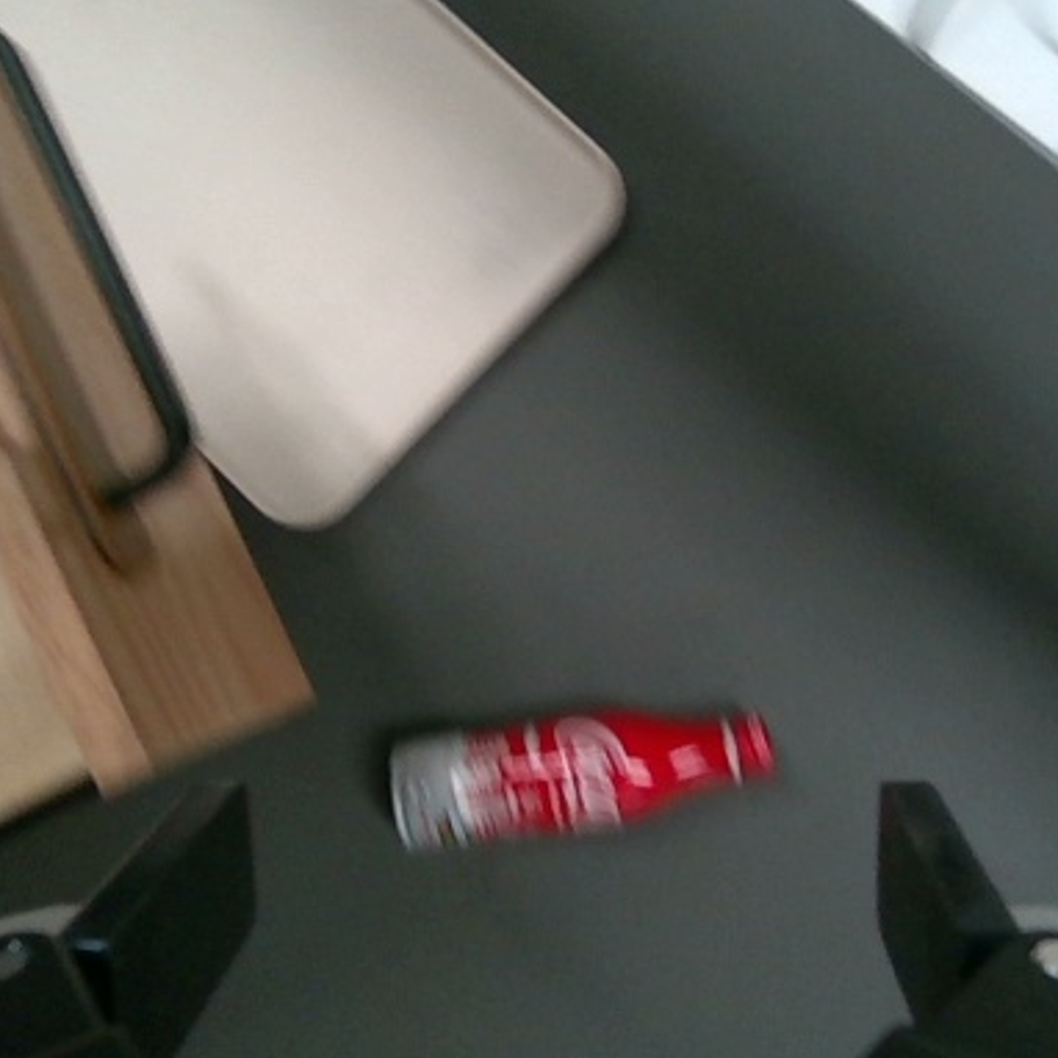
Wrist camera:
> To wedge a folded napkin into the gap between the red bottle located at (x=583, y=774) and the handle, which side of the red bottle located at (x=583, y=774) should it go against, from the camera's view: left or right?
Left.
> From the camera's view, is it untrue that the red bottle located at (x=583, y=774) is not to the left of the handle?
No.
